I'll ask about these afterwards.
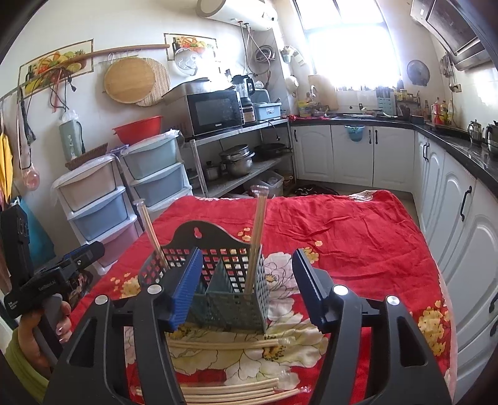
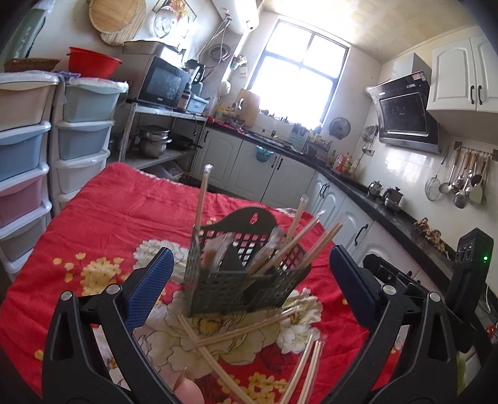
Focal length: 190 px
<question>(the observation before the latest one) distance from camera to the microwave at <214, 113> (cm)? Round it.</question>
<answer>Somewhere near 108 centimetres.</answer>
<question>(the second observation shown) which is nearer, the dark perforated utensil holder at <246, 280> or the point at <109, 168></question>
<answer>The dark perforated utensil holder at <246, 280> is closest.</answer>
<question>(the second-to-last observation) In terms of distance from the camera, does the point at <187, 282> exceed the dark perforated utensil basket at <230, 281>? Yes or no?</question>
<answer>No.</answer>
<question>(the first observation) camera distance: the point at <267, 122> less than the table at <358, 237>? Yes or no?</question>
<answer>No.</answer>
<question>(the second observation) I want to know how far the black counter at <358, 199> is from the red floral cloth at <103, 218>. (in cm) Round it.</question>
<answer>Straight line: 113 centimetres.</answer>
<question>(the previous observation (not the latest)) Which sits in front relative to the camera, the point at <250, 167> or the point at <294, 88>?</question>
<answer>The point at <250, 167> is in front.</answer>
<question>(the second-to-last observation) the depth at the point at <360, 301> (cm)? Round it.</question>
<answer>Depth: 6 centimetres.</answer>
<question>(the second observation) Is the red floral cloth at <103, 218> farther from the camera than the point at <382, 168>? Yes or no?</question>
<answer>No.</answer>
